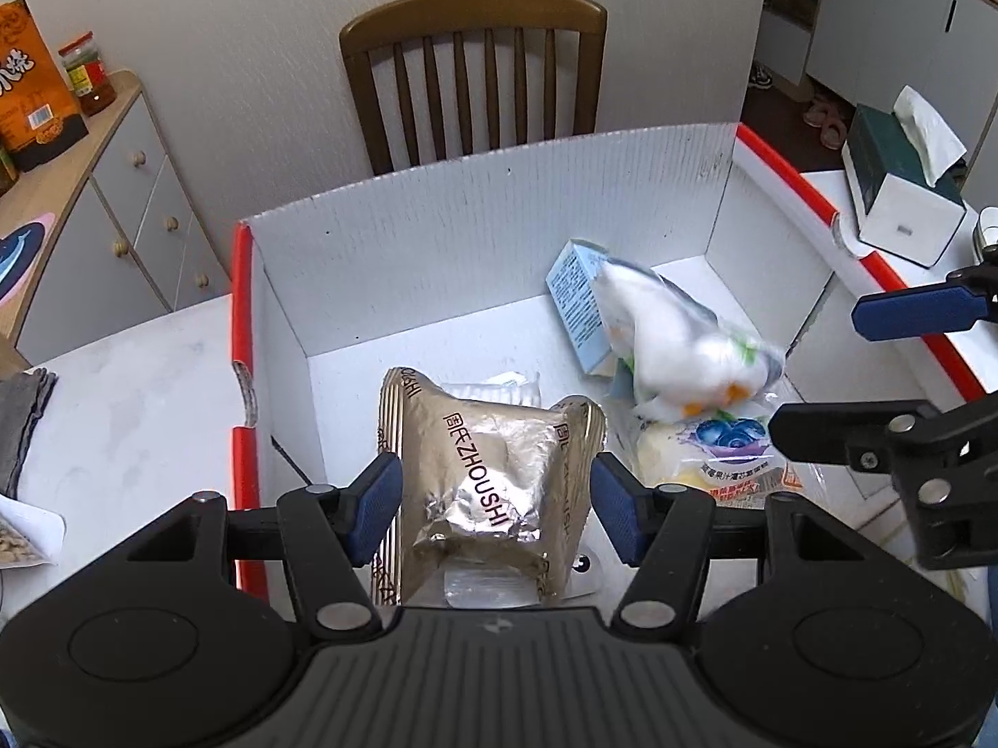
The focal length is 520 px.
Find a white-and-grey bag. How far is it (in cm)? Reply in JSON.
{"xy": [682, 349], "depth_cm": 18.7}
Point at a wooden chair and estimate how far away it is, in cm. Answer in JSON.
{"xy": [490, 80], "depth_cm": 87.7}
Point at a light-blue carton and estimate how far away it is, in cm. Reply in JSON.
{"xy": [575, 293], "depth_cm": 28.1}
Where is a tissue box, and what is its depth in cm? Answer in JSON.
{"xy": [906, 189], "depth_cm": 29.9}
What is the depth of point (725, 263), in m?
0.318
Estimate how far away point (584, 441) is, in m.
0.199
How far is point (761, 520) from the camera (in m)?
0.090
